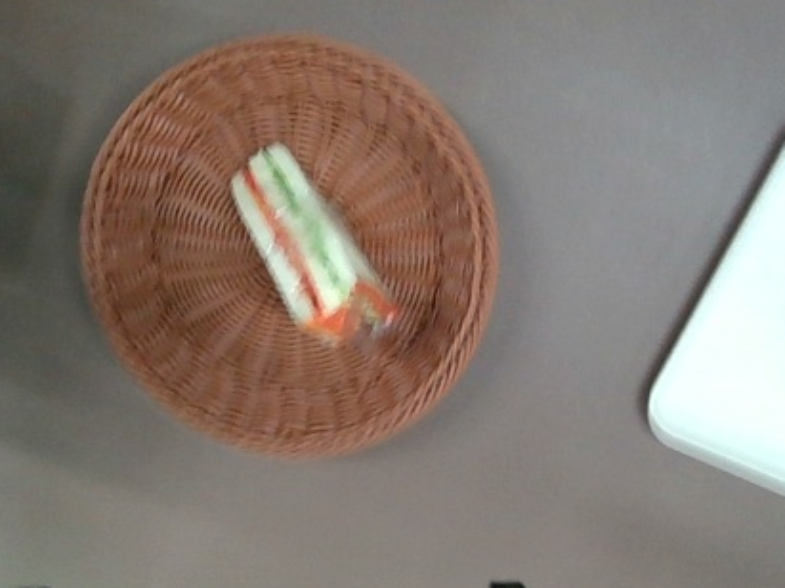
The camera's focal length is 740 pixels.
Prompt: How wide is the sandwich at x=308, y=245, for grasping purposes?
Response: 54 millimetres.

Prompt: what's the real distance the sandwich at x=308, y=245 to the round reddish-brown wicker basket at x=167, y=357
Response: 172 millimetres.

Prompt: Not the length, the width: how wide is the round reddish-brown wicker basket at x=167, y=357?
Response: 291 millimetres.

